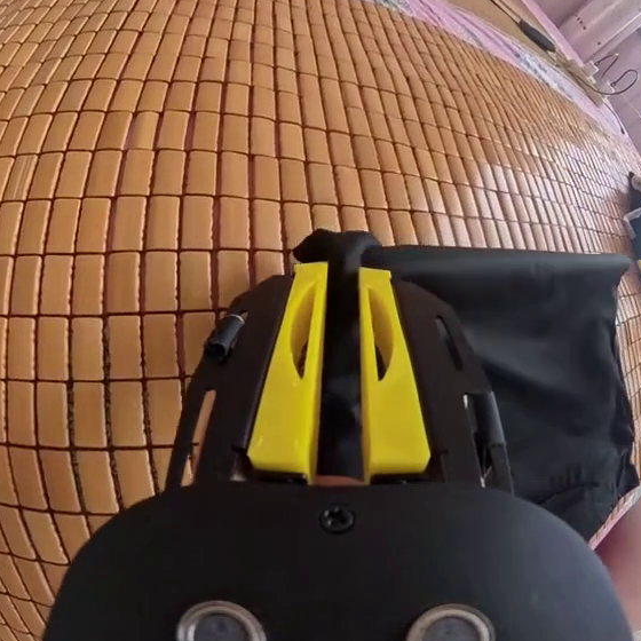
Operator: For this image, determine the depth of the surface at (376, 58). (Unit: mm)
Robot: 353 millimeters.
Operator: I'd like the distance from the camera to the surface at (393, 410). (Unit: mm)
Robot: 74 millimeters.
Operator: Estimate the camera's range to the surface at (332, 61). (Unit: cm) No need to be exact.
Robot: 32 centimeters.
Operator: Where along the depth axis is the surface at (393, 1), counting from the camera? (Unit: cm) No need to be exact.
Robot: 43 centimeters.
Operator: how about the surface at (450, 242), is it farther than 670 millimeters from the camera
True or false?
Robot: False.
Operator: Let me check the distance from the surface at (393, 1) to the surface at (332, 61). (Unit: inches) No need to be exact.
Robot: 14 inches.
